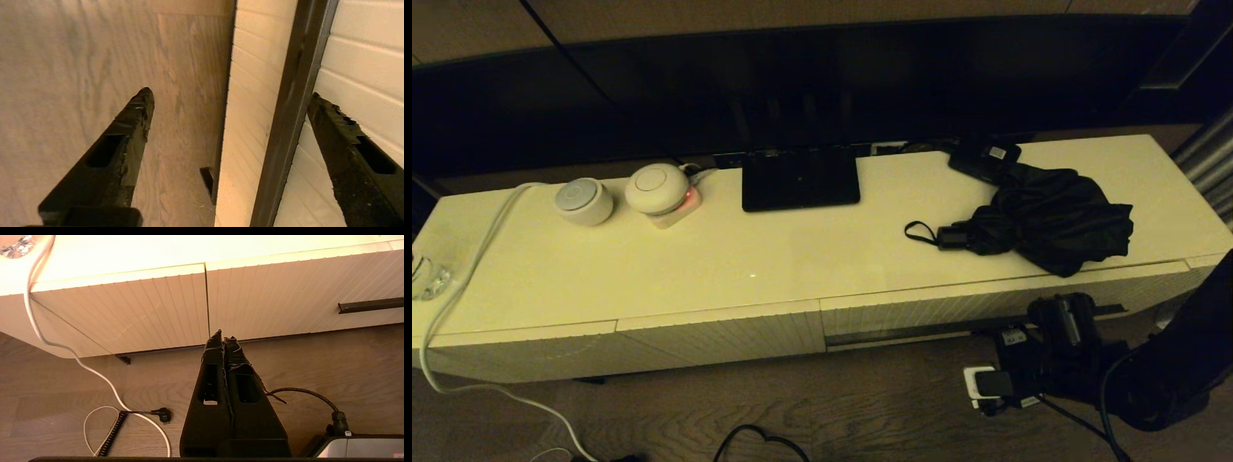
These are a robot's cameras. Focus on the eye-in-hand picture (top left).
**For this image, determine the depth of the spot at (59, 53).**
That's 14 inches.

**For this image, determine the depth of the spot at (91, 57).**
That's 14 inches.

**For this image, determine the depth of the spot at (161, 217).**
That's 23 inches.

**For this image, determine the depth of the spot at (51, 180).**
That's 17 inches.

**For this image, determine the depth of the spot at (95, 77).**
That's 15 inches.

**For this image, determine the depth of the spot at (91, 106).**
That's 16 inches.

